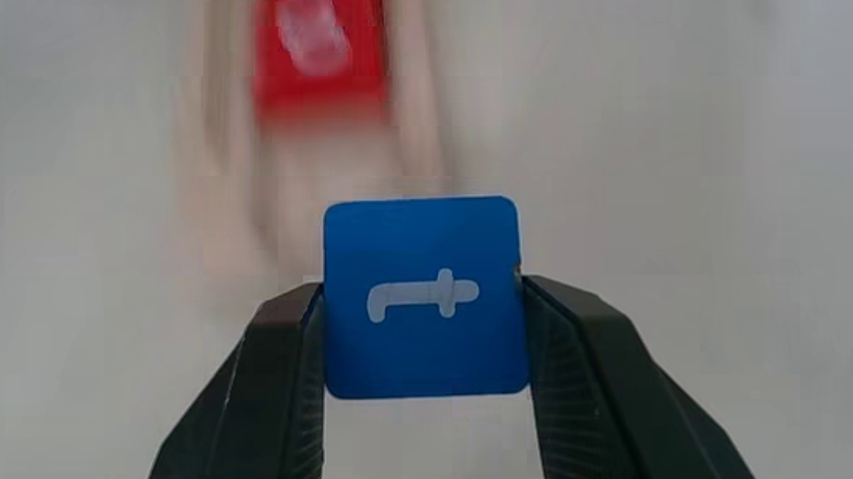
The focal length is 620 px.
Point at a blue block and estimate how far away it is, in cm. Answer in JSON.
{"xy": [421, 296], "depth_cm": 9.6}
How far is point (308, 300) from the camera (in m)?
0.09
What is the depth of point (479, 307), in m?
0.10
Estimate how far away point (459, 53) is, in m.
0.16
